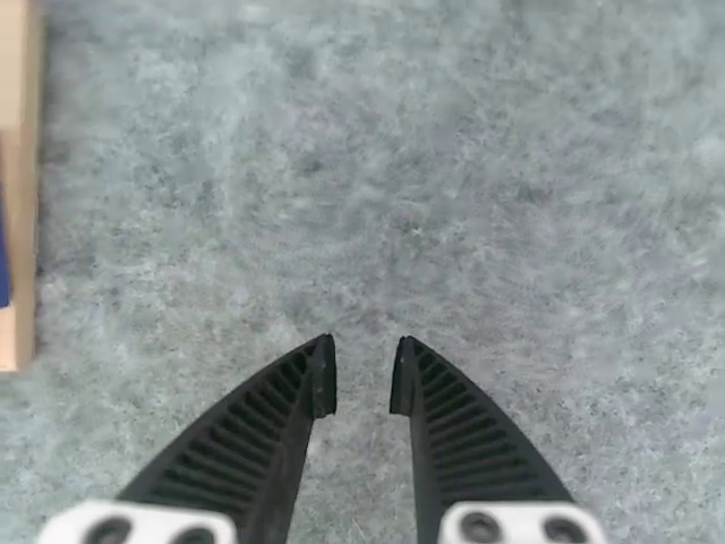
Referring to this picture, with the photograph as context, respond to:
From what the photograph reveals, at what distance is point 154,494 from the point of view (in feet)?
0.264

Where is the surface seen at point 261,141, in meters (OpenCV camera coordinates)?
(-0.028, -0.036, 0.147)

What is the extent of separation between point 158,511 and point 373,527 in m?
0.101

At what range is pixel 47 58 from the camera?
5.70 inches

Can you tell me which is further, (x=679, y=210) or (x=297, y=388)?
(x=679, y=210)

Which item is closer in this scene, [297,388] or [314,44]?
[297,388]

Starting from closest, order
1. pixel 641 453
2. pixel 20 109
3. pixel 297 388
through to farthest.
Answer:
pixel 297 388 → pixel 20 109 → pixel 641 453

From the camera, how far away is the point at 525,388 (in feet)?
0.514

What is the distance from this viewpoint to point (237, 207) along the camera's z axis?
149 millimetres

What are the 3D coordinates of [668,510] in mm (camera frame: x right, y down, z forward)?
(98, 77, 161)

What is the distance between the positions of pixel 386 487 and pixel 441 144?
0.104m

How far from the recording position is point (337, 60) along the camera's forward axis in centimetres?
14.5

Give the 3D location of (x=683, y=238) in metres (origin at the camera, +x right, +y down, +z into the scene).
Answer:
(0.097, -0.008, 0.154)

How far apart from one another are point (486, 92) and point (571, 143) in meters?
0.029

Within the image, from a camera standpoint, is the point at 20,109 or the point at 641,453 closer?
the point at 20,109

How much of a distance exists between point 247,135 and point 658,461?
6.28 inches

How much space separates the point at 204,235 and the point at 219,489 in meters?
0.083

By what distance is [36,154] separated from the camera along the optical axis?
5.73 inches

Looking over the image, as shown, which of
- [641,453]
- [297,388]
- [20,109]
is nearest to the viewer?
[297,388]

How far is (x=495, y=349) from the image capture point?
0.155m

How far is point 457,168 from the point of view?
149 mm

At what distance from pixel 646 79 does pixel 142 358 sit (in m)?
0.167

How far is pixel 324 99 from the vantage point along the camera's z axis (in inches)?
5.74
